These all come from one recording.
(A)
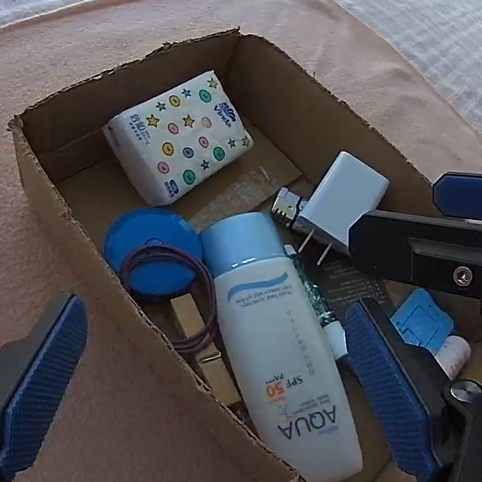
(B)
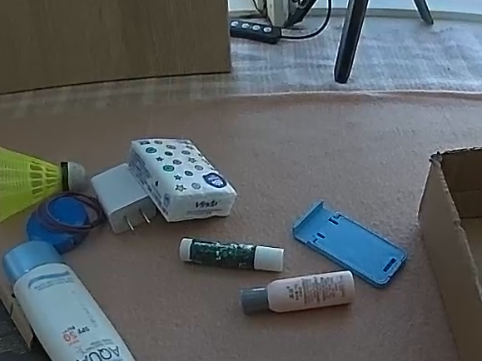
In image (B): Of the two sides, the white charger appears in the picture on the left.
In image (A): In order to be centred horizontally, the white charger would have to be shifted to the left.
